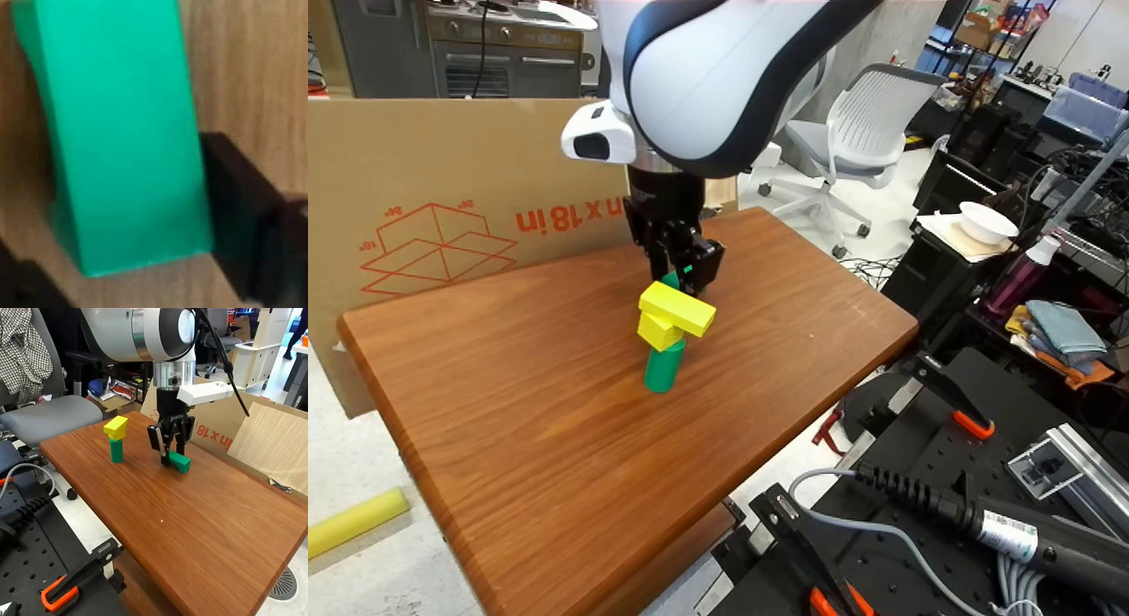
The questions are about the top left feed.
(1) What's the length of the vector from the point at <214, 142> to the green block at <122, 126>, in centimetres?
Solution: 2.5
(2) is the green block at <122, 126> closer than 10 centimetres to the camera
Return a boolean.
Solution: false
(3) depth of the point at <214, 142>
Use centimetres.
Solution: 17.4
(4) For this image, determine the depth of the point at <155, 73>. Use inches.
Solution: 6.3
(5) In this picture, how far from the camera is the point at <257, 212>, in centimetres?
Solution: 14.3
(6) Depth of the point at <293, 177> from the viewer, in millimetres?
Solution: 207
